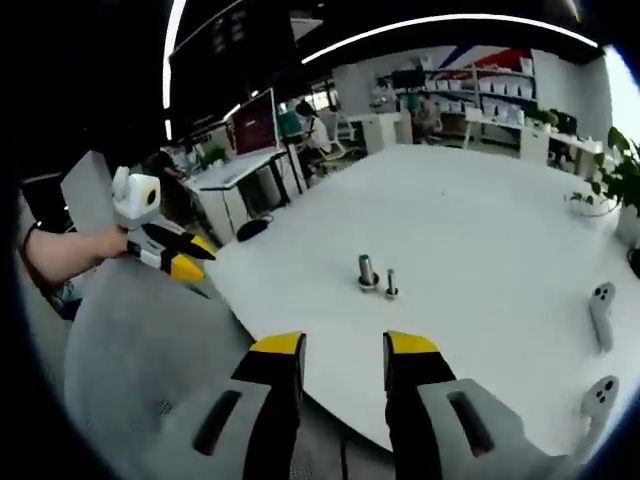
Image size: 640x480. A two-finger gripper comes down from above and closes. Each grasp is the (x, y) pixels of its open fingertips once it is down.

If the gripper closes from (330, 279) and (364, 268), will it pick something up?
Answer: No

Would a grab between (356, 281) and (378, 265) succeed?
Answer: Yes

